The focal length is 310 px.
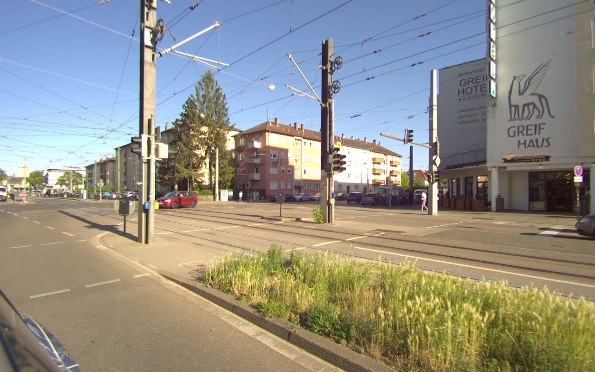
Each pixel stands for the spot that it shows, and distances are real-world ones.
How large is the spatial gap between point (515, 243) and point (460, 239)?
55.5 inches

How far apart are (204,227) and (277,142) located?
146 ft

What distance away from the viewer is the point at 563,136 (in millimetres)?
20214

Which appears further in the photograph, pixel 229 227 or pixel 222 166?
pixel 222 166

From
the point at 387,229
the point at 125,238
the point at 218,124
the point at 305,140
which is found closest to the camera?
the point at 125,238

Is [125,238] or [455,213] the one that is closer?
[125,238]

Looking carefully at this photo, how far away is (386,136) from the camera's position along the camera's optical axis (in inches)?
707

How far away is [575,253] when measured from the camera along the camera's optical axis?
7474 millimetres

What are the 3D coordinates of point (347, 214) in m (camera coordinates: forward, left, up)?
(22.40, -3.93, -2.05)

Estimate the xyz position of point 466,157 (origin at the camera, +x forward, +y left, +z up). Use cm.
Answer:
(3487, -1962, 294)

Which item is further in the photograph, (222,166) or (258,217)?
(222,166)

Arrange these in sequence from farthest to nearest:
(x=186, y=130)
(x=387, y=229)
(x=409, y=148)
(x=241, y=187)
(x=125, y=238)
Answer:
(x=241, y=187), (x=186, y=130), (x=409, y=148), (x=387, y=229), (x=125, y=238)

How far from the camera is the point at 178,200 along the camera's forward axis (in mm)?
26165

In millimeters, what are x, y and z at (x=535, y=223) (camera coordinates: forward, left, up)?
(17349, -13609, -2102)

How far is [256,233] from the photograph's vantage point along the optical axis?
35.4 ft

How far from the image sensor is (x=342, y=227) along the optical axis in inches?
517

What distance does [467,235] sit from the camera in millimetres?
10556

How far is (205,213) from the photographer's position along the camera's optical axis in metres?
21.2

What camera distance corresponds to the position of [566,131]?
20.1 metres

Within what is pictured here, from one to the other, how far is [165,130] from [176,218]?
6764 cm

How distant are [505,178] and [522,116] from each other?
587cm

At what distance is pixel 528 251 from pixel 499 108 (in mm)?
18995

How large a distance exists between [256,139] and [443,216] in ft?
131
